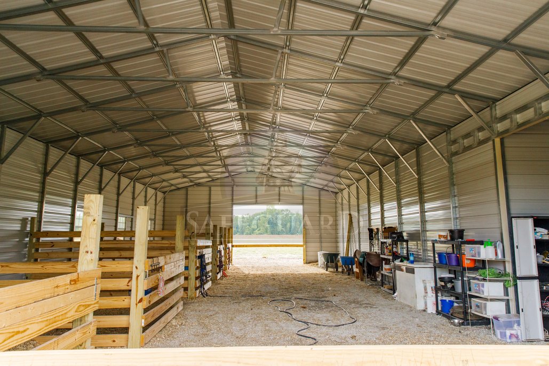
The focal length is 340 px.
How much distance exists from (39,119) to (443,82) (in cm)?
931

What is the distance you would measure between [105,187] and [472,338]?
1312cm

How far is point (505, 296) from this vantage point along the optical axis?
21.1ft

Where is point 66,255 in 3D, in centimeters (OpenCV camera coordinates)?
(-436, 152, 722)

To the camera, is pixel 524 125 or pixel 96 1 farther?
pixel 524 125

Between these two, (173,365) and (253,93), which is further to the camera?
(253,93)

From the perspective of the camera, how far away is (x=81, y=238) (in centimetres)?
293

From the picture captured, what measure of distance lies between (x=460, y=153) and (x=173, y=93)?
7578 mm

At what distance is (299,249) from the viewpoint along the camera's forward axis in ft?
111

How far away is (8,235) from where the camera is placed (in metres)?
8.55

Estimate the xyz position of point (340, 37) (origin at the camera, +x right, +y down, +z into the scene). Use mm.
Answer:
(1198, -2663, 6277)

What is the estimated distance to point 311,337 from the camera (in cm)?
588

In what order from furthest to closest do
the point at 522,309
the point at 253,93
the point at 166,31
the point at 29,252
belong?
1. the point at 253,93
2. the point at 29,252
3. the point at 522,309
4. the point at 166,31

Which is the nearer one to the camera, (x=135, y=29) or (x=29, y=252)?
(x=135, y=29)

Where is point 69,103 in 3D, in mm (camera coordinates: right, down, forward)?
(-4965, -1928, 8312)

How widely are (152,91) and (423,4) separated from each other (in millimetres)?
6414

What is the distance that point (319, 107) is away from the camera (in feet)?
32.7

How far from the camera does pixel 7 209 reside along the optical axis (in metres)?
8.48

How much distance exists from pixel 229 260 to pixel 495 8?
52.5 feet

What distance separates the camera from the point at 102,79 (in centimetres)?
669

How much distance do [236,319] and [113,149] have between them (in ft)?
26.7

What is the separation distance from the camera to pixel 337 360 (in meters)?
0.92

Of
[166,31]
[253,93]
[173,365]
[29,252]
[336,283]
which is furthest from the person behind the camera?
[336,283]
